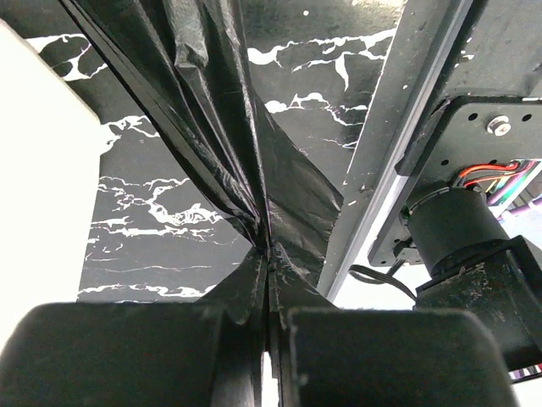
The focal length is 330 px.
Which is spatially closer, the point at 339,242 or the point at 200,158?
the point at 200,158

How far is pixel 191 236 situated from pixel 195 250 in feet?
0.074

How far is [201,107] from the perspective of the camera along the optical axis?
0.120m

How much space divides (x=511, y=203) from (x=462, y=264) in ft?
0.434

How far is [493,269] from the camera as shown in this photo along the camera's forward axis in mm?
212

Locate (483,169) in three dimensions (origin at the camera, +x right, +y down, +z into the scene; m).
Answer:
(0.163, -0.029, 0.252)

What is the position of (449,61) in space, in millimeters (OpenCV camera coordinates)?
(108, -88, 199)

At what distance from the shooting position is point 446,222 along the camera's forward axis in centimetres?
24.8

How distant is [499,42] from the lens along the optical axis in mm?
190

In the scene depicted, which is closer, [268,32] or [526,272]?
[268,32]

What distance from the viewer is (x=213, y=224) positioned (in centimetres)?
29.3

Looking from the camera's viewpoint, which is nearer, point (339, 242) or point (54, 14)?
point (54, 14)

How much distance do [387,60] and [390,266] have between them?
22.4 centimetres

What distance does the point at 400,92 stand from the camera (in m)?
0.213

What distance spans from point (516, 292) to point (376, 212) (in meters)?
0.127

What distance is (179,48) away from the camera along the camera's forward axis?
10.9 centimetres

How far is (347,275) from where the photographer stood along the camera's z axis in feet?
1.261

